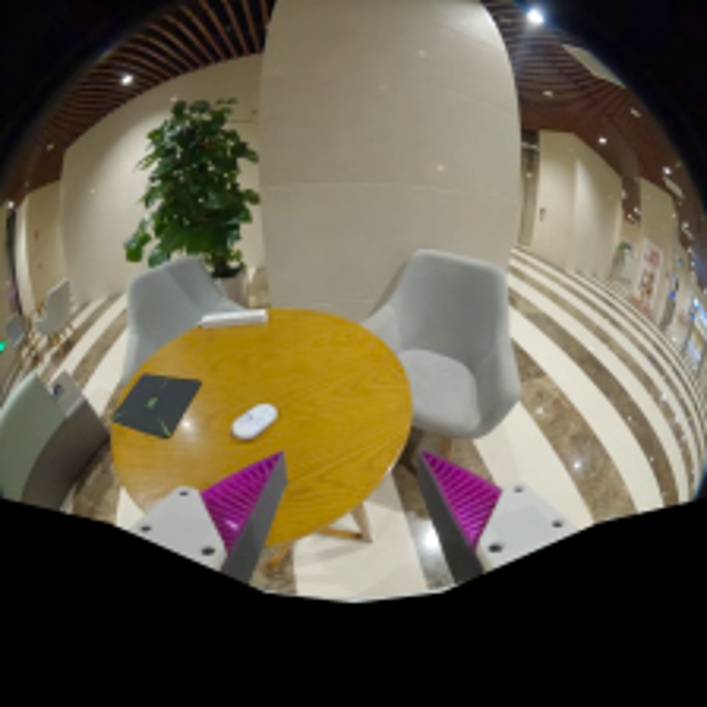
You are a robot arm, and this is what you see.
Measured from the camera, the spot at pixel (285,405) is 23.6 in away.
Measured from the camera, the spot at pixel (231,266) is 84.4 in away.
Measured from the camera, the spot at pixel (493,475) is 50.1 in away.
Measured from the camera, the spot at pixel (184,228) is 55.3 in away.
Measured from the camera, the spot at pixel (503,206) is 51.0 in away.
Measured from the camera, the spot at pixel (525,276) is 168.0 in away.
